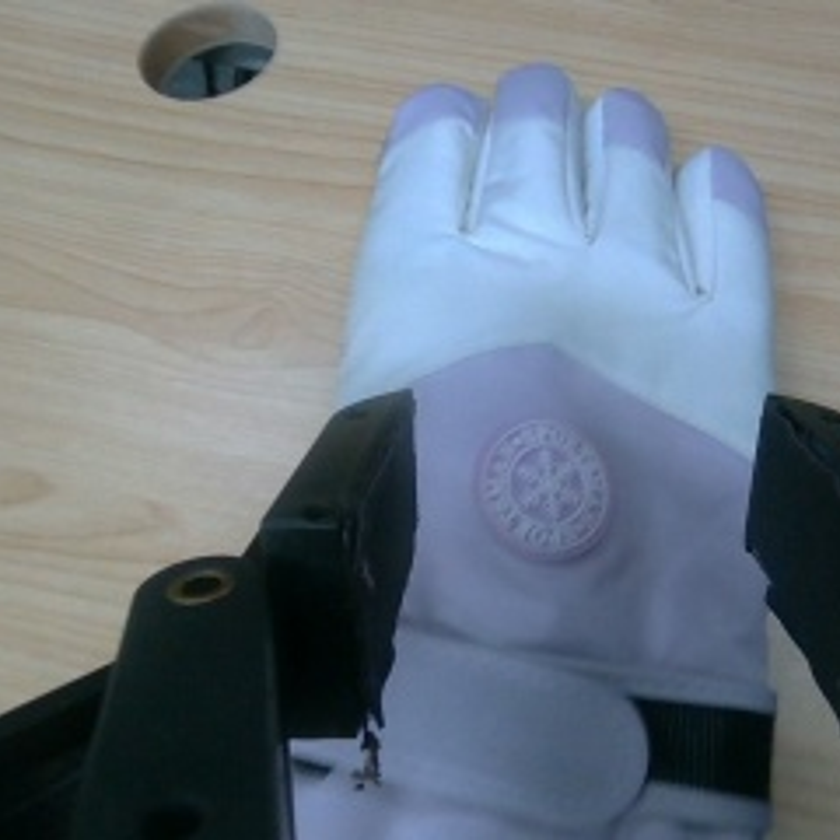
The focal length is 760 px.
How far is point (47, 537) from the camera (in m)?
0.197
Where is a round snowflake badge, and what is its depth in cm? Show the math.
Pixel: (544, 484)
Edge pixels: (542, 421), (542, 554)
Size in pixels = 554 - 421 = 133 px
Actual size ≈ 2.7 cm
Depth = focal length * actual size / size in pixels = 760 * 2.7 / 133 = 15.4 cm
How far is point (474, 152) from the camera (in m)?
0.202
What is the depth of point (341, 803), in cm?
13.8
